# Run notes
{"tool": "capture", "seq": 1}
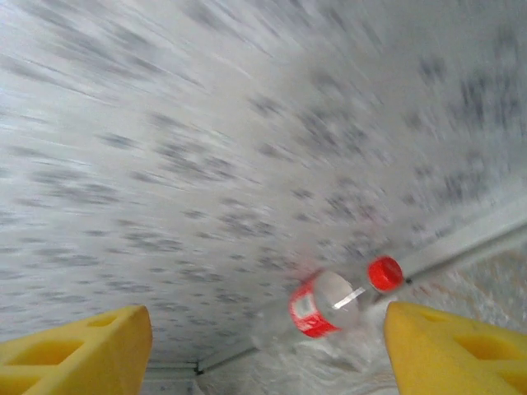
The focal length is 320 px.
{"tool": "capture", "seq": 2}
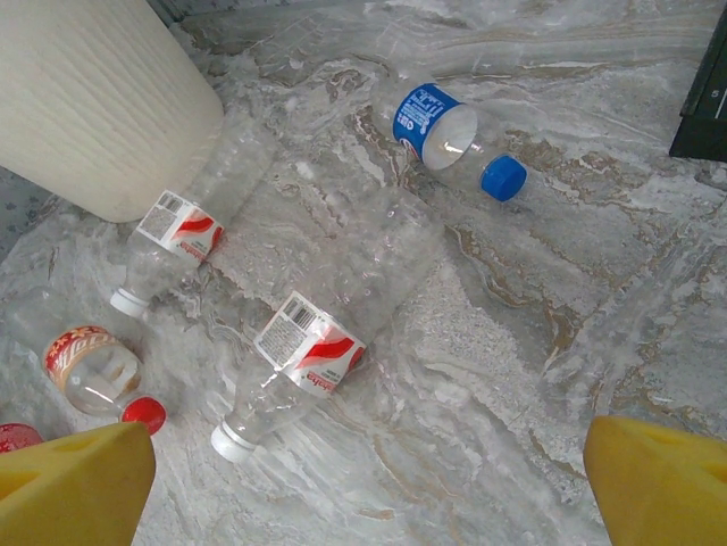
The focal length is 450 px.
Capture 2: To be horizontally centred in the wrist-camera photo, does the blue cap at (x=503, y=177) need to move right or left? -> Left.
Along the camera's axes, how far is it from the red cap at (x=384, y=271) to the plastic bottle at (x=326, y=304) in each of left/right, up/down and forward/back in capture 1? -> 4.2 cm to the left, 4.7 cm down, 5.4 cm forward.
